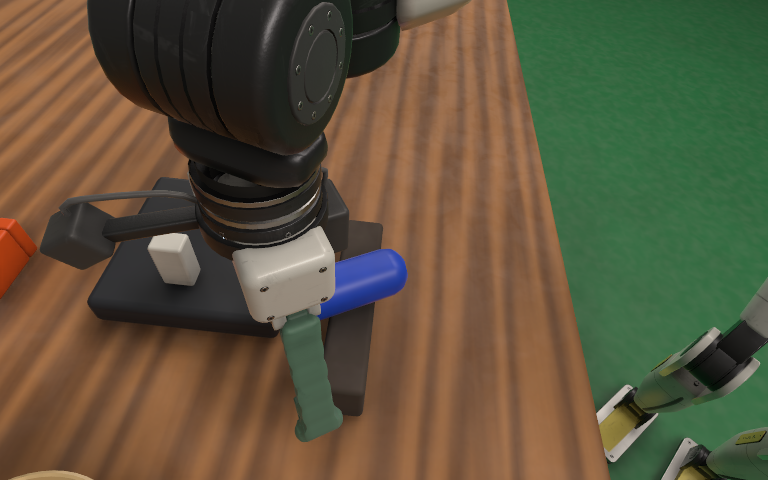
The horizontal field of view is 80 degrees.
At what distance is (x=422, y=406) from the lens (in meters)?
0.424

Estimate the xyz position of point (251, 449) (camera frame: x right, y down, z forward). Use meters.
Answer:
(-0.112, 0.177, 0.389)

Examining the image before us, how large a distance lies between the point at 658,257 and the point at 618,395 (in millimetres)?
629

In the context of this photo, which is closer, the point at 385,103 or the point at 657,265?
the point at 385,103

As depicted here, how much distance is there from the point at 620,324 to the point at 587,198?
57.6 cm

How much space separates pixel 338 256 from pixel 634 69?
8.758ft

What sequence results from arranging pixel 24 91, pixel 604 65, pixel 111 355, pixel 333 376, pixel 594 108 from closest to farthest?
pixel 333 376
pixel 111 355
pixel 24 91
pixel 594 108
pixel 604 65

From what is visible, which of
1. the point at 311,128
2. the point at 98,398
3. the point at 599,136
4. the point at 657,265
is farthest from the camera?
the point at 599,136

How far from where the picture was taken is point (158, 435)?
390 mm

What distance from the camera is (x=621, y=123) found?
2206mm

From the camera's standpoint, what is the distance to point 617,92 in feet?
7.827

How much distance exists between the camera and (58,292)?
47.0 cm

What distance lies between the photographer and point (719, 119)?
229.5 cm

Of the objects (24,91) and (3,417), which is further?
(24,91)

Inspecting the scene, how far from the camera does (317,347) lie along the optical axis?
278mm

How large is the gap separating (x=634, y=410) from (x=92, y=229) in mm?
1341

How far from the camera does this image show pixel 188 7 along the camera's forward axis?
0.145 meters

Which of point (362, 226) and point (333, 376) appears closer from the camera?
point (333, 376)

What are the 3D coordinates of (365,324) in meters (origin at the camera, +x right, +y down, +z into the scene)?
(-0.017, 0.075, 0.412)

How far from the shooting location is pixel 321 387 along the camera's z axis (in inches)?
11.81

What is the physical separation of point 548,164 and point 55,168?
179.0 centimetres

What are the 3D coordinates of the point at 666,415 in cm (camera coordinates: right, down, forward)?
(79.0, 49.1, 129.0)

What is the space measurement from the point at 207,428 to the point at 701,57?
3313 mm
